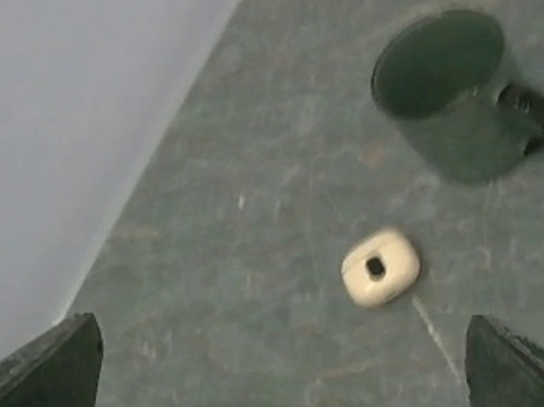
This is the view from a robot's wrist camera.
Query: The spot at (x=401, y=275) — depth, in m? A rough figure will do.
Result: approx. 0.48 m
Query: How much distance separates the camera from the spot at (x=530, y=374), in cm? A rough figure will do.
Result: approx. 11 cm
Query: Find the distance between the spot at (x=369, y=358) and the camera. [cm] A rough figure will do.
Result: approx. 48 cm
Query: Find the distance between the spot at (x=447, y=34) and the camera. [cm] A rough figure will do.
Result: approx. 48 cm
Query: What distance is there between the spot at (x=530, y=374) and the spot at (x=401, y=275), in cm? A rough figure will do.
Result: approx. 37 cm
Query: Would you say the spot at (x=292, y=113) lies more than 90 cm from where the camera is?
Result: no
